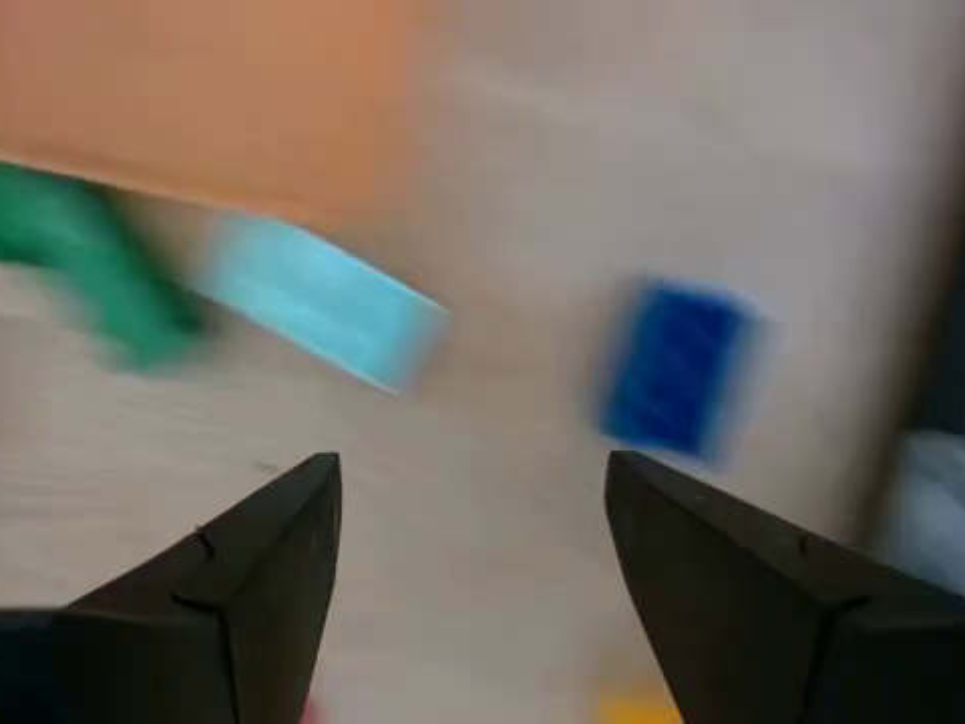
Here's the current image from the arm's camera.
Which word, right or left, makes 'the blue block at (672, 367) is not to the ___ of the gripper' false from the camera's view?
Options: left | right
right
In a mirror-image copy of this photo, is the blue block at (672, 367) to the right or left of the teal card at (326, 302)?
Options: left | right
left
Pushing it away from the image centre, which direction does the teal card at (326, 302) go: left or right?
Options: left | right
left
